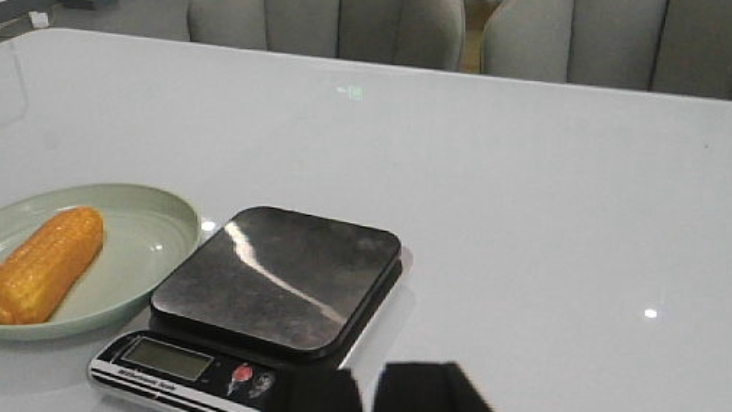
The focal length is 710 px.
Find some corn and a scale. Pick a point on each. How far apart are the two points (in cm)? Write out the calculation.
Corn: pixel (22, 292), depth ~ 47.5 cm
Scale: pixel (283, 290), depth ~ 46.6 cm
Difference in the image plane ~ 17.3 cm
Depth difference = 47.5 - 46.6 = 0.9 cm
Distance = sqrt(difference in the image plane**2 + depth difference**2) = sqrt(17.3**2 + 0.9**2) = 17.3 cm
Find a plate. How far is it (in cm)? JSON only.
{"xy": [150, 225], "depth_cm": 59.9}
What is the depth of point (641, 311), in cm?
49.8
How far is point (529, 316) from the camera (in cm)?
49.5
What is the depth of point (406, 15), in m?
1.177
